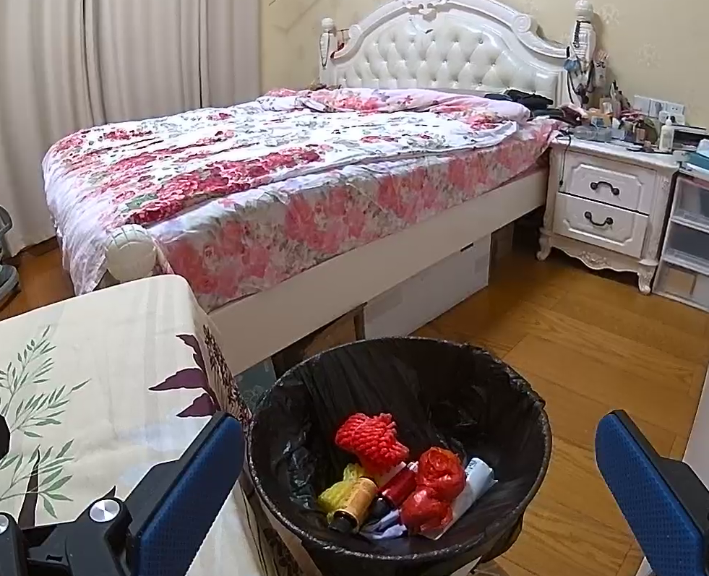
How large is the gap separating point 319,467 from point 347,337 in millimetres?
829

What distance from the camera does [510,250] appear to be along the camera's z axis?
1.966 metres

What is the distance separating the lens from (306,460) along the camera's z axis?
0.416m

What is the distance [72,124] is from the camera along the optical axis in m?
2.357

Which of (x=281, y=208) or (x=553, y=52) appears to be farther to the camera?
(x=553, y=52)

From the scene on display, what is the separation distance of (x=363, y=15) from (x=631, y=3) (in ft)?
5.726

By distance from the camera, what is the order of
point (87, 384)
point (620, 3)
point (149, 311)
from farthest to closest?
point (620, 3), point (149, 311), point (87, 384)

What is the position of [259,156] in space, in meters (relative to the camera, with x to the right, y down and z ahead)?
(-0.232, -0.311, 1.019)

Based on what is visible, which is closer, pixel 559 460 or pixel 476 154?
pixel 559 460

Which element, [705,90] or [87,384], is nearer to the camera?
[87,384]

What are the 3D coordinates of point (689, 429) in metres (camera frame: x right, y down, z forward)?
(0.909, 0.397, 0.928)

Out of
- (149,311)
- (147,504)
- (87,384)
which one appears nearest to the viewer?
(147,504)

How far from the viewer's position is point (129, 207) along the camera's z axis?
0.777 m

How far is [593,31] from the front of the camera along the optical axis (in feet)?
5.283

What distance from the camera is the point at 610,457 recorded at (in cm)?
9.1

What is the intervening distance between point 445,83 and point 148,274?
82.38 inches

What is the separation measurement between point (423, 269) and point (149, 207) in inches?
32.62

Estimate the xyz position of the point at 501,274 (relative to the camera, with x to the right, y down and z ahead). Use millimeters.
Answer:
(606, -56, 1782)

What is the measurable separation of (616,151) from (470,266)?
2.453ft

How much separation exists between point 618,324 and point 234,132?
1.514 metres

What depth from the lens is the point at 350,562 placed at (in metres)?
0.286

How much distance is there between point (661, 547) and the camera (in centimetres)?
6.1

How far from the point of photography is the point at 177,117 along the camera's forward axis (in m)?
2.146
